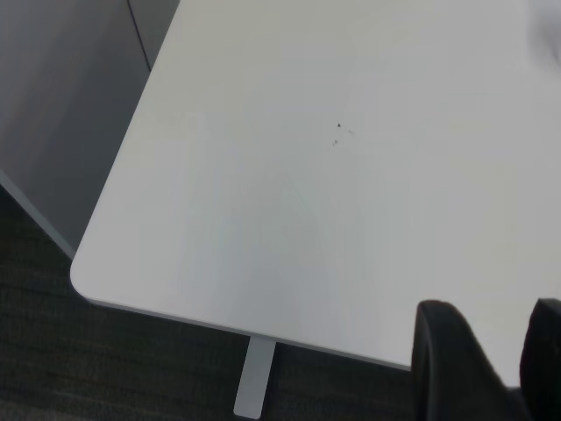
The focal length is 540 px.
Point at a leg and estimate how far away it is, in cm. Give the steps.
Position in the image: (252, 388)
Endpoints: (242, 375), (267, 380)
Span in the image = sqrt((267 - 242)^2 + (380 - 375)^2) = 25 px
True span ≈ 6.5 cm
Depth = focal length * true span / span in the image = 540 * 6.5 / 25 = 140.4 cm
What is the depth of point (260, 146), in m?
0.564
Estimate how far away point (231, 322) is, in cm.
48.3
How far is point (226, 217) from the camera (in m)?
0.529
